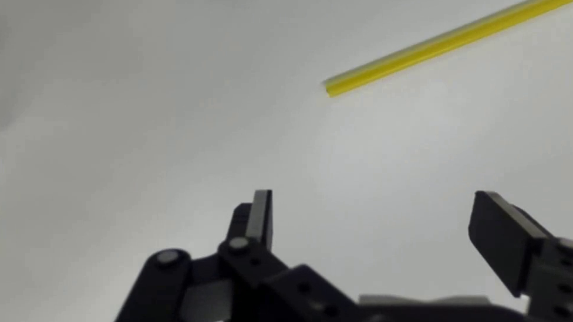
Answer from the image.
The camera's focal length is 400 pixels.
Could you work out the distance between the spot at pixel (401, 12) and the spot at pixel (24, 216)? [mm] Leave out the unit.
300
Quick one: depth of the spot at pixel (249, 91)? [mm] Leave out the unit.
262
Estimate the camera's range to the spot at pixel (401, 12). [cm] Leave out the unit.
24.3
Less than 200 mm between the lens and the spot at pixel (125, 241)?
no
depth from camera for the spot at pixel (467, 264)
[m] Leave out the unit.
0.381
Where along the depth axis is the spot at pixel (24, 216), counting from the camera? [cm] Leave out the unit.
30.0
